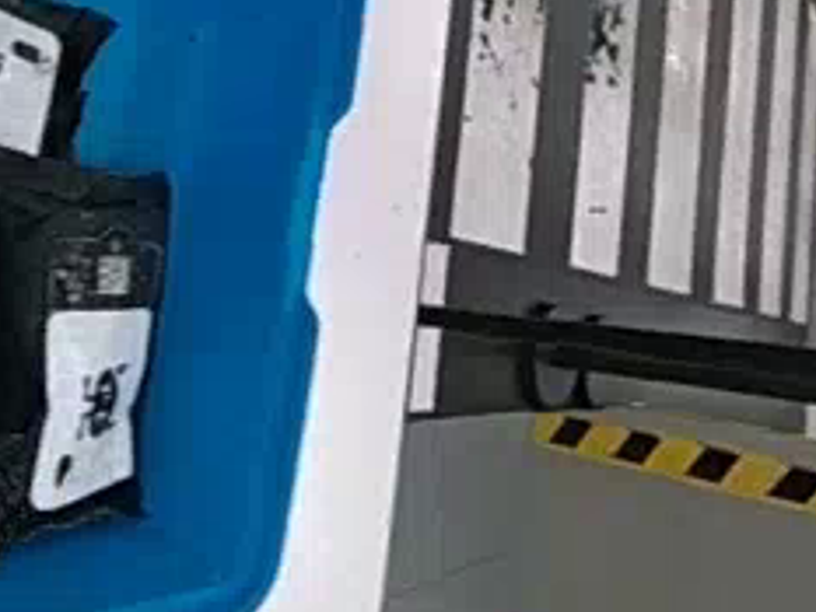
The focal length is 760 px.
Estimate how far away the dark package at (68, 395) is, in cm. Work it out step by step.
Real size ≈ 13.0 cm
Opposite edges: (61, 526), (82, 177)
Size in the image = sqrt((82 - 61)^2 + (526 - 177)^2) = 350 px
Depth = focal length * real size / size in the image = 760 * 13.0 / 350 = 28.2 cm
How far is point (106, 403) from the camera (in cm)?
28.0
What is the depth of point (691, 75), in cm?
324.0
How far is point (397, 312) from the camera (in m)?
0.472
